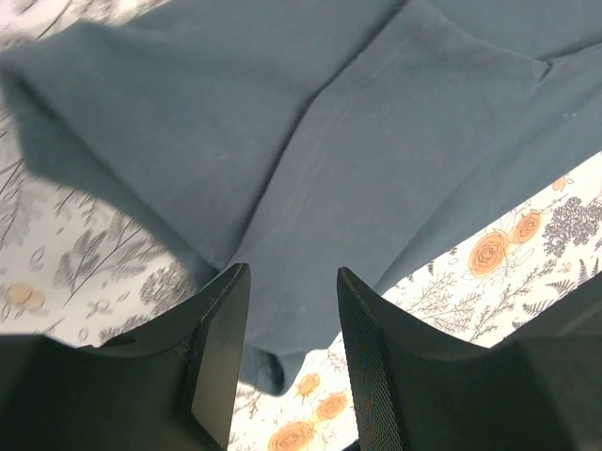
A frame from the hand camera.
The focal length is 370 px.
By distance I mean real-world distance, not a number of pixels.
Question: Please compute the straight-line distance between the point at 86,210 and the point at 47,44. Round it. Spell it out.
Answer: Three inches.

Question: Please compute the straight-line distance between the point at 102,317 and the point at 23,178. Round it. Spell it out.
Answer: Three inches.

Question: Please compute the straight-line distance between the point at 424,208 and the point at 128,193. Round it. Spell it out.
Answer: Six inches.

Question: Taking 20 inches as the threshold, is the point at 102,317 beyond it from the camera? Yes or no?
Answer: No.

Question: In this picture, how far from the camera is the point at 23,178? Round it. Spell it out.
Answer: Six inches.

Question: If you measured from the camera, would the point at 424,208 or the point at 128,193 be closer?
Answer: The point at 128,193.

